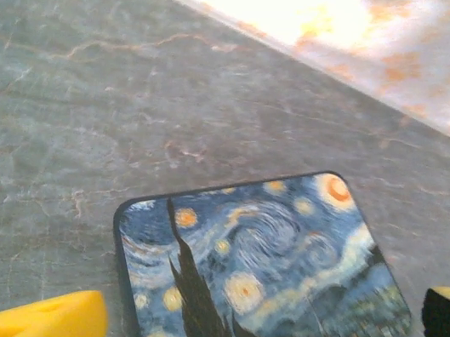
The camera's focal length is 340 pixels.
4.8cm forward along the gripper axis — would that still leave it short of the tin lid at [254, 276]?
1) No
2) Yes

2) Yes

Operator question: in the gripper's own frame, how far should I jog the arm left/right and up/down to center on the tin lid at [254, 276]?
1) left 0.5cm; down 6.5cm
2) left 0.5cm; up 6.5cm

1) left 0.5cm; down 6.5cm

